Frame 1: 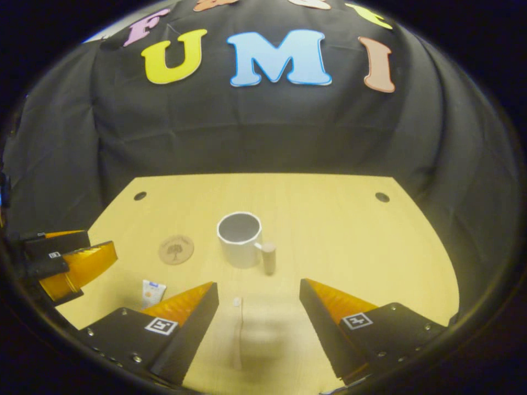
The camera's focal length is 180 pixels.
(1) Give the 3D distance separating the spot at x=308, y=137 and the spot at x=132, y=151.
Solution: 32.4 inches.
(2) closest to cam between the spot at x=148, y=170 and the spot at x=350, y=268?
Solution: The spot at x=350, y=268.
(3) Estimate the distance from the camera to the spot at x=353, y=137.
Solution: 23.0 inches.
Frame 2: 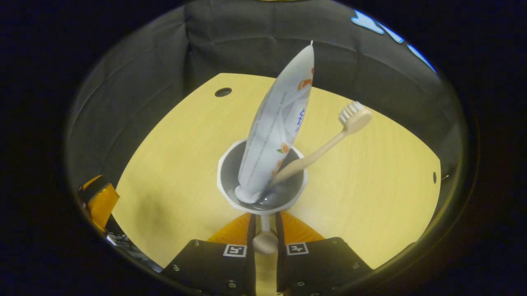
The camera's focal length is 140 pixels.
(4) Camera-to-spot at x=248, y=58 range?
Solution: 16.1 inches.
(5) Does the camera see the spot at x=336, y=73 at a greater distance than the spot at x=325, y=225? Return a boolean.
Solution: True
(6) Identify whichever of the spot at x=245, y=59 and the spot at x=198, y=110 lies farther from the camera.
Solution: The spot at x=245, y=59.
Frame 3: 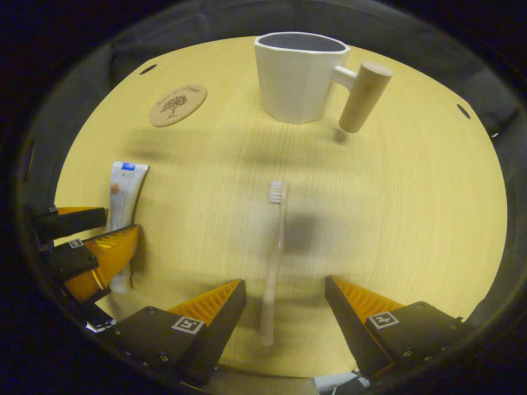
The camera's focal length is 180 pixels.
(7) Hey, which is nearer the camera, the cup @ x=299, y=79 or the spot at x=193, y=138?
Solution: The cup @ x=299, y=79.
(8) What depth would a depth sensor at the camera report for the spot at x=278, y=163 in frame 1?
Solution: 26.9 inches.
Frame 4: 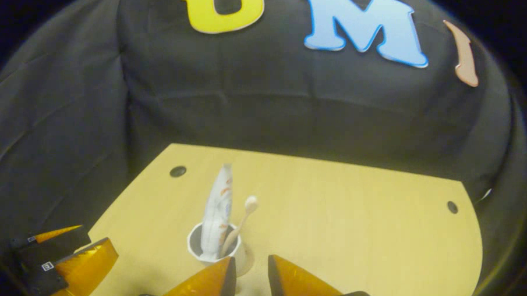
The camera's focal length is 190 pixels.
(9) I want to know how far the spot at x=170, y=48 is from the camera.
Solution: 21.4 inches.
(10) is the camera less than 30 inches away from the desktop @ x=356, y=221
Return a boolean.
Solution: True
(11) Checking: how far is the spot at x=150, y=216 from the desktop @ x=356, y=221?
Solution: 18.7 inches.
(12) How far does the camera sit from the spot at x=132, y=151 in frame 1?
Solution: 28.0 inches.
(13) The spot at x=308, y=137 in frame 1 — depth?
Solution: 23.8 inches.
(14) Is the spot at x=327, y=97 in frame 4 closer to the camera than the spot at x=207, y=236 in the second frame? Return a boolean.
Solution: False
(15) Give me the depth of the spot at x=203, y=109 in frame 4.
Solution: 25.0 inches.
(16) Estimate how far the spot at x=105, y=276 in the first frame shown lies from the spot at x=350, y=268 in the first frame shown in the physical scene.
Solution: 21.1 inches.
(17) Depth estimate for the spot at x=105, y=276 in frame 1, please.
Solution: 10.0 inches.
